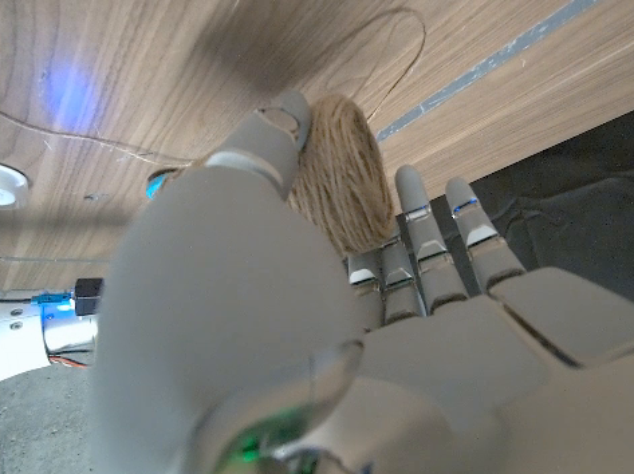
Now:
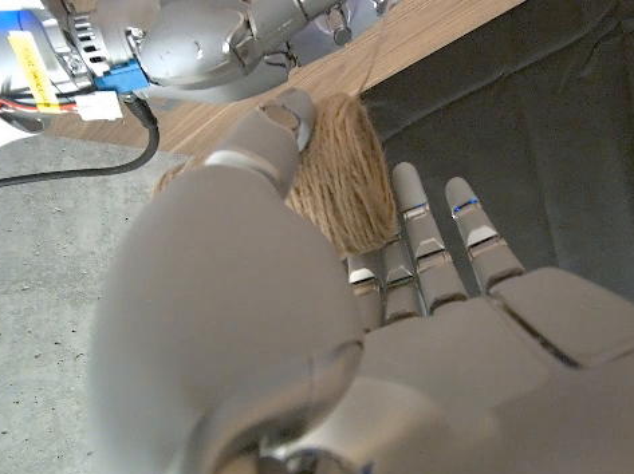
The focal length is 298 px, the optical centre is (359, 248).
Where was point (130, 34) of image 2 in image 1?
hidden
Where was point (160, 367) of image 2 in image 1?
on the gripper
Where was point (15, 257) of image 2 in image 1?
[50, 403]
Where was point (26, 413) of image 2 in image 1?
out of view
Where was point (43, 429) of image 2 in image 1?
out of view
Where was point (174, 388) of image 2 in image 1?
on the gripper
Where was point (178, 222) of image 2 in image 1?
on the gripper
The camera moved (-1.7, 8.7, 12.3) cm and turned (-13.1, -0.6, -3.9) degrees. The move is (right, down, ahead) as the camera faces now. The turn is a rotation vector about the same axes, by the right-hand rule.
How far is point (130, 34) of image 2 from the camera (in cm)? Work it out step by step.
Same point in image 1: hidden, so can't triangulate
Depth ≈ 17.6 cm
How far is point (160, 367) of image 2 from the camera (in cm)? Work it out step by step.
Same point in image 1: it moves with the camera, so can't triangulate
Depth ≈ 4.2 cm
